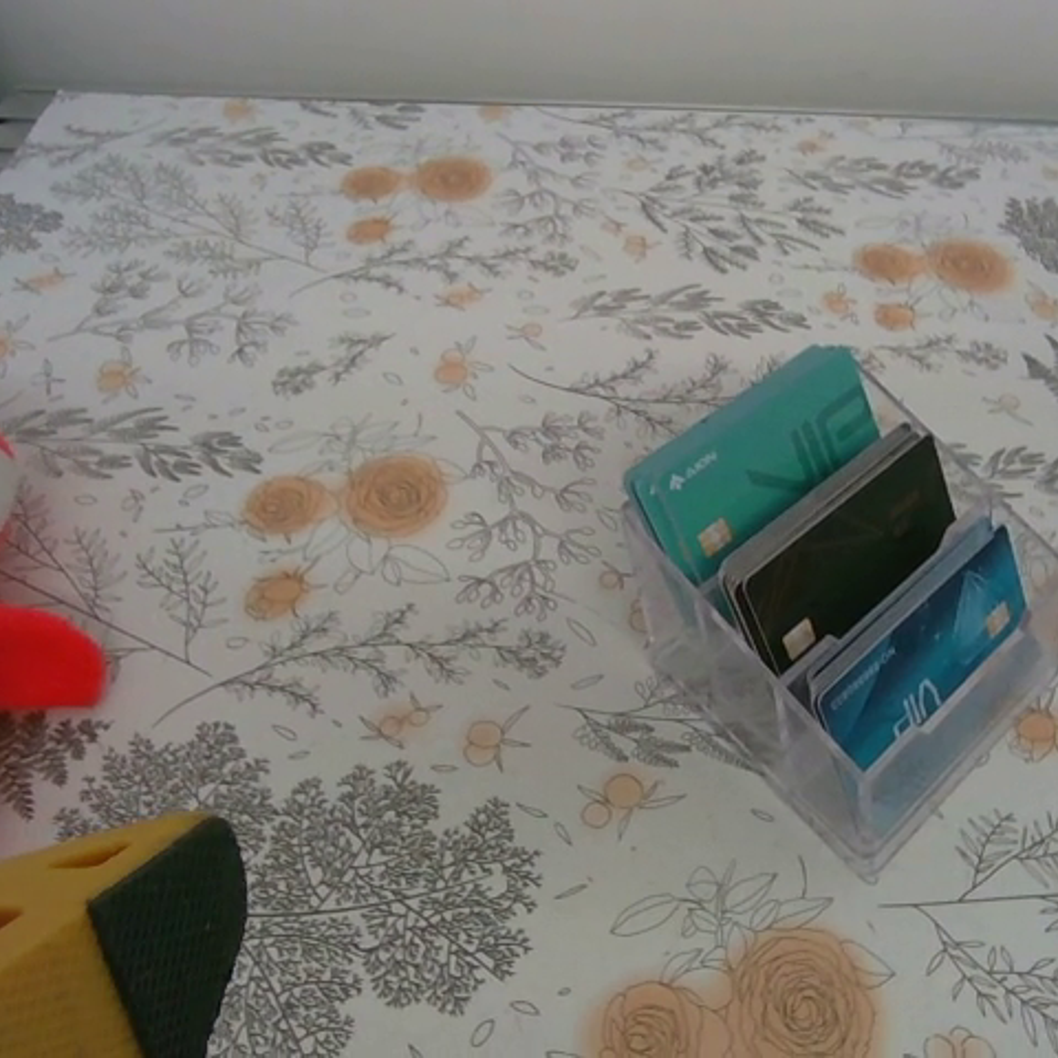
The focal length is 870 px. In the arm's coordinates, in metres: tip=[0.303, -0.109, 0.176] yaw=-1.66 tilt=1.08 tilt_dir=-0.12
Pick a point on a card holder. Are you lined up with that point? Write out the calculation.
Card holder: pixel (865, 810)
Where the gripper would land, going straight down: (628, 1039)
Gap right in the picture ≈ 0.064 m
Gap up in the picture ≈ 0.052 m
Picture right, in the arm's axes = (cos(yaw), sin(yaw)) = (cos(-1.66), sin(-1.66)) = (-0.089, -0.996)
Picture up, in the arm's axes = (-sin(yaw), cos(yaw)) = (0.996, -0.089)
Move = gap right * picture right + gap up * picture up = 0.064 * (-0.089, -0.996) + 0.052 * (0.996, -0.089) = (0.046, -0.068) m
Goal = tip + move = (0.303, -0.109) + (0.046, -0.068) = (0.349, -0.177) m
Length of the move = sqrt(0.046^2 + (-0.068)^2) = 0.082 m
Lined up (within 0.02 m)? 0.082 >= 0.02, so no
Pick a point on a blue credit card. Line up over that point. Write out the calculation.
Blue credit card: pixel (924, 651)
Where the gripper would land, going straight down: (628, 1039)
Gap right in the picture ≈ 0.085 m
Gap up in the picture ≈ 0.095 m
Picture right, in the arm's axes = (cos(yaw), sin(yaw)) = (cos(-1.66), sin(-1.66)) = (-0.089, -0.996)
Picture up, in the arm's axes = (-sin(yaw), cos(yaw)) = (0.996, -0.089)
Move = gap right * picture right + gap up * picture up = 0.085 * (-0.089, -0.996) + 0.095 * (0.996, -0.089) = (0.087, -0.093) m
Goal = tip + move = (0.303, -0.109) + (0.087, -0.093) = (0.390, -0.202) m
Length of the move = sqrt(0.087^2 + (-0.093)^2) = 0.127 m
Lined up already (within 0.02 m)? 0.127 >= 0.02, so no
